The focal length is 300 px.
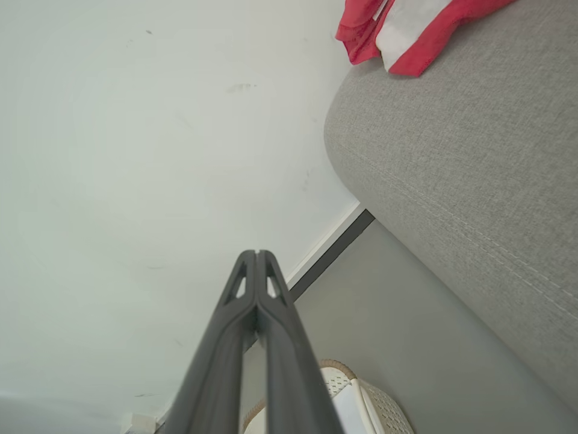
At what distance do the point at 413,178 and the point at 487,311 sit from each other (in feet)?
0.384

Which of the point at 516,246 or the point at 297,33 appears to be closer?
the point at 516,246

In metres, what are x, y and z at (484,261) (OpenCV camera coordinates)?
(0.126, 0.029, 0.199)

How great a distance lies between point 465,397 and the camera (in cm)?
42.3

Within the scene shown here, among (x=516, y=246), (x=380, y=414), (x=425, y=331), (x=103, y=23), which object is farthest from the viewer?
(x=425, y=331)

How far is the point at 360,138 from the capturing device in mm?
343

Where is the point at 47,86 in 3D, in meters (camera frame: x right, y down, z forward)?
(-0.396, -0.217, 0.451)

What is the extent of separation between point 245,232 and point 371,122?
1.325ft

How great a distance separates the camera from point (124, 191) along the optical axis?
0.553 metres

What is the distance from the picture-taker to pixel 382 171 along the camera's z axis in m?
0.301

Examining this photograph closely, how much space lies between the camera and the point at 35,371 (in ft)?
2.237

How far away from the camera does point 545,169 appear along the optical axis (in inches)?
6.63

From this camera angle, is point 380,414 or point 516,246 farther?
point 380,414

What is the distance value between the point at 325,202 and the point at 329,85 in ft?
0.776

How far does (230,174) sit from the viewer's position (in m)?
0.595

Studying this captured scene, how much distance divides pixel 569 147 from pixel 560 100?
0.029 meters

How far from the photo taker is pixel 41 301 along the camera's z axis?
23.77 inches

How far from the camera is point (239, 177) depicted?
0.602m

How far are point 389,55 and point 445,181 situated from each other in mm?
146

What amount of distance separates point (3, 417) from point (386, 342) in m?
1.123

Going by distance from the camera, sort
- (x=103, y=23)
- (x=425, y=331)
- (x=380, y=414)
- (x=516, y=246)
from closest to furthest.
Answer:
(x=516, y=246) → (x=380, y=414) → (x=103, y=23) → (x=425, y=331)

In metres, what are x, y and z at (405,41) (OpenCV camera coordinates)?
(0.101, -0.153, 0.275)

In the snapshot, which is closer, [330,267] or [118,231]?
[118,231]
